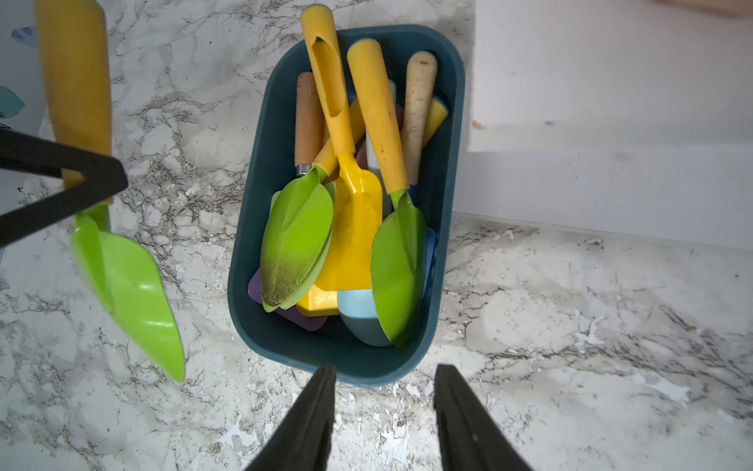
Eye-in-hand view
From the tips of the fingers, how far forward along the approach axis is the yellow trowel at (354, 228)? Roughly is fine.
Answer: 12 cm
How far would the fingers have to move in a straight line to touch the storage box at (252, 228)? Roughly is fine.
Answer: 17 cm
Is the gripper to the left of the yellow trowel at (354, 228) in the image?
Answer: No
